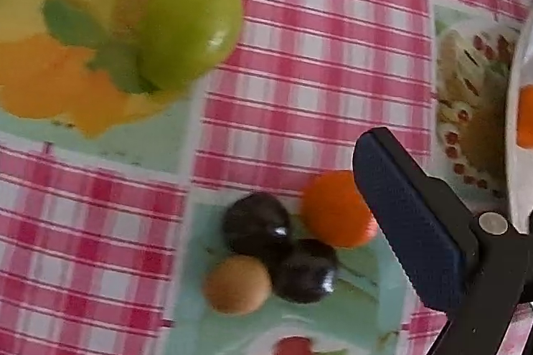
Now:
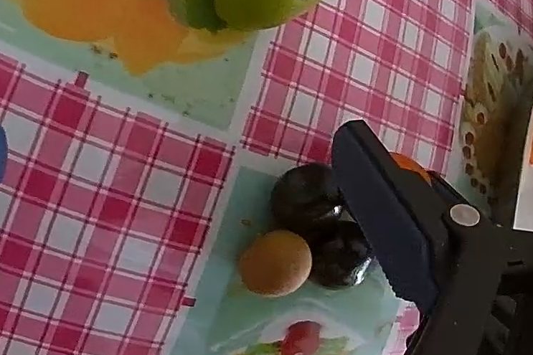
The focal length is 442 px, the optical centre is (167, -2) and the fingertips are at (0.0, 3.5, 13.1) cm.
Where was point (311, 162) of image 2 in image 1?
[263, 190]
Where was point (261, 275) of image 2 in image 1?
[222, 295]
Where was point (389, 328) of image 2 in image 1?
[396, 336]
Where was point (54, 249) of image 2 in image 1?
[44, 283]
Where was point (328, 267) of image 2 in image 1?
[293, 284]
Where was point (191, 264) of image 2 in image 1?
[164, 290]
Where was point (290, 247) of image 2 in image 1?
[245, 268]
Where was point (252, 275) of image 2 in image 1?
[212, 294]
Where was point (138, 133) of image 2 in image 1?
[100, 184]
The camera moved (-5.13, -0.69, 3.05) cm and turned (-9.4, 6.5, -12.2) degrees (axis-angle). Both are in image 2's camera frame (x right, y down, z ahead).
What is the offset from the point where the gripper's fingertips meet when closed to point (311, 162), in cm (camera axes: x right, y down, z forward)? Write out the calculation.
In image 1: (263, 190)
Lens distortion: significant, but it mostly cancels in the depth
Corrected for the turn = (263, 190) rotated by (9.4, -6.5, 12.2) degrees = (176, 117)
Disparity in x = 176 - 311 = -135 px
Pixels from centre = 176 - 167 = 9 px
Depth = (focal length × move right - pixels from centre × move ahead) / disparity = (442 × (-5.13) - 9 × 3.05) / (-135) = (-2267.46 - 27.45) / (-135) = -2294.91 / (-135) = 17.0 cm
Right of the camera ≈ 6.1 cm
Down from the camera ≈ 6.9 cm
Offset = (right, down, depth) - fingertips = (6.1, 6.9, 17.0) - (0.0, 3.5, 13.1) = (6.1, 3.4, 3.9) cm
Between the fingers? no
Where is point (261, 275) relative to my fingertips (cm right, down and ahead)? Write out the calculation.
In image 1: (222, 295)
Lens distortion: too large to triangulate
Depth ≈ 12.7 cm
Right of the camera ≈ 3.2 cm
Down from the camera ≈ 9.4 cm
Offset = (right, down, depth) - fingertips = (3.2, 9.4, 12.7) - (0.0, 3.5, 13.1) = (3.2, 5.9, -0.4) cm
Between the fingers? no
